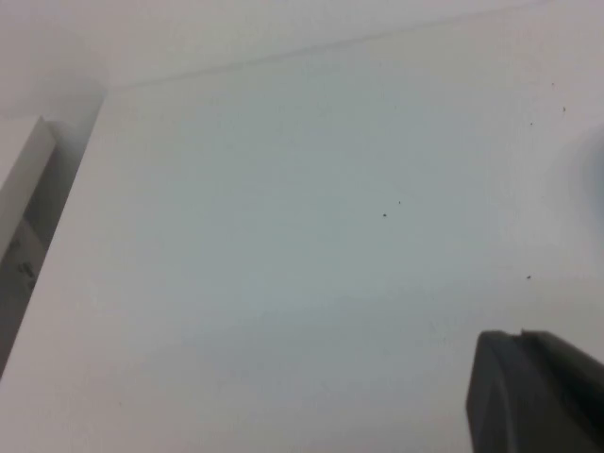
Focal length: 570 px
> I need the actual distance from the surface at (281, 302) to the pale upright panel seen at (20, 180), not the on-screen one. In centimetres, please.
34.0 cm
> How much deeper does the pale upright panel seen at (20, 180) sit in the image than the surface at (446, 263)? In centimetres, please.
20.7 cm
> The surface at (503, 100) from the surface at (288, 433), distance? In centimetres, please.
32.3 cm
> The surface at (276, 429) — depth? In centimetres, please.
28.7 cm
